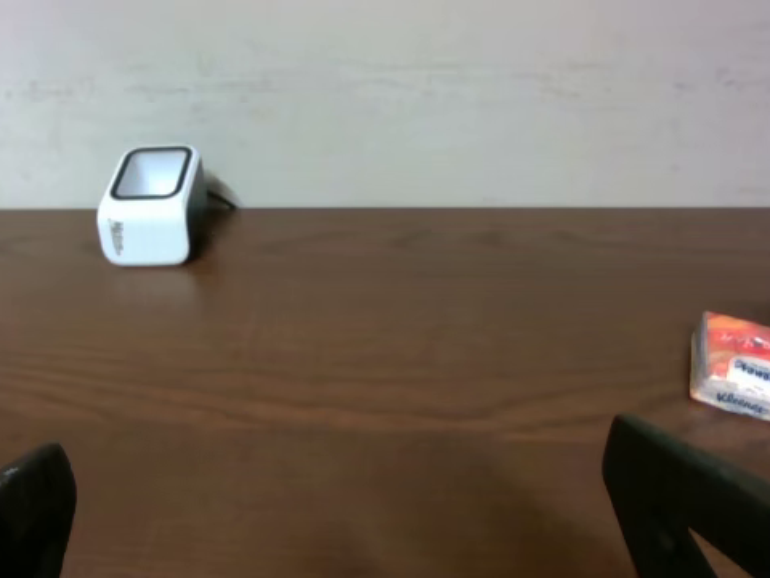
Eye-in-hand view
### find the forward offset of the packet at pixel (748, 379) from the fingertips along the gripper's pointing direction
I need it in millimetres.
186

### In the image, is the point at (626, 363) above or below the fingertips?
above

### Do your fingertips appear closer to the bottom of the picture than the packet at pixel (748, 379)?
yes

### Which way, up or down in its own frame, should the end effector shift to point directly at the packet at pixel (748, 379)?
down

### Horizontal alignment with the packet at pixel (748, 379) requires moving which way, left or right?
right

